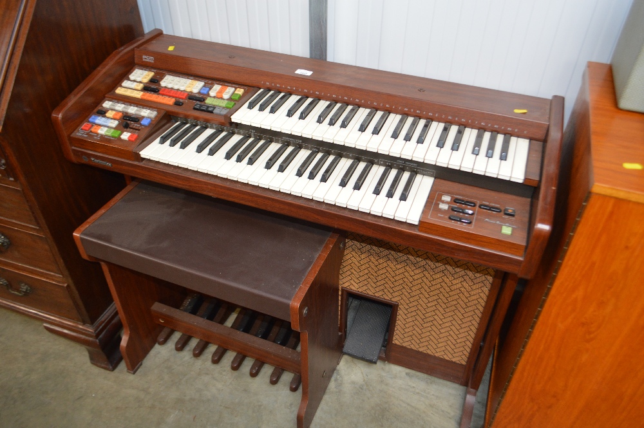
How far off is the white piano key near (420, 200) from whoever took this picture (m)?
Roughly 1.439m from the viewpoint.

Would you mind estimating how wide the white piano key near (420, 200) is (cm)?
That'd be about 2.7cm.

